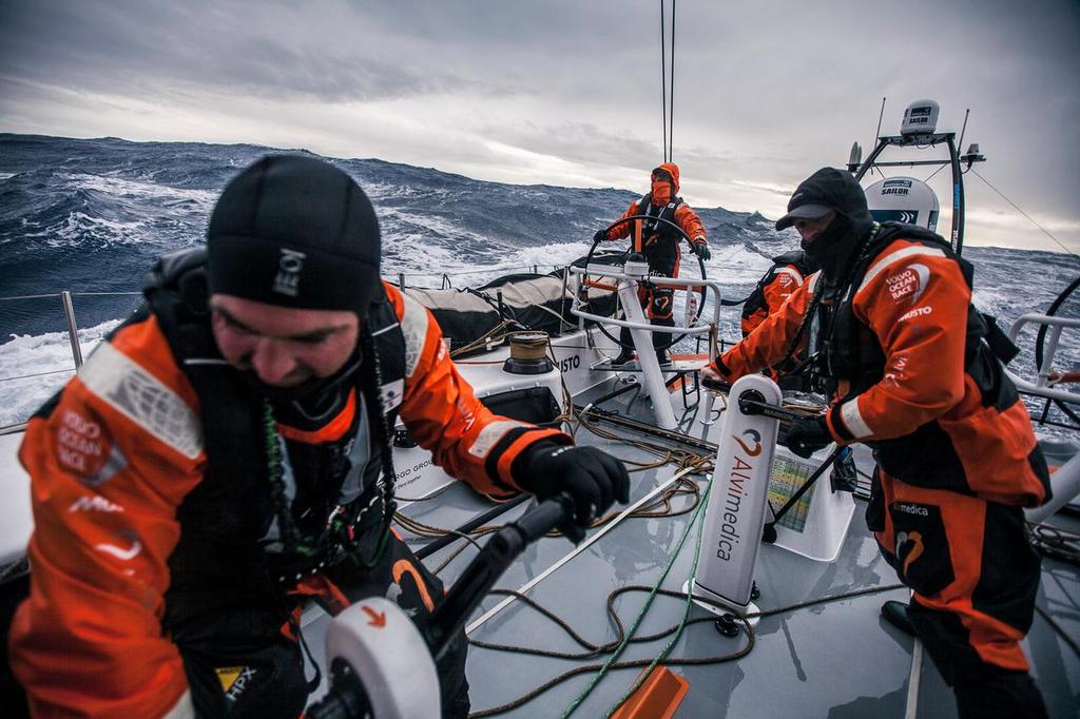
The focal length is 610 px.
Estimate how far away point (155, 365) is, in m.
0.740
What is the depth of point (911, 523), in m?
1.277
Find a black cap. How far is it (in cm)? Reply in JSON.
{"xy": [295, 236], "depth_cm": 72.1}
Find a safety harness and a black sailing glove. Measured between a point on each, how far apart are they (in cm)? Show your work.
Safety harness: pixel (253, 462), depth ~ 80.7 cm
Black sailing glove: pixel (575, 478), depth ~ 91.7 cm
Gap across the image ~ 43.1 cm
Depth gap = 91.7 - 80.7 = 11.0 cm
Distance = sqrt(gap across the image**2 + depth gap**2) = sqrt(43.1**2 + 11.0**2) = 44.5 cm
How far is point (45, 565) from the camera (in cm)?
65.9
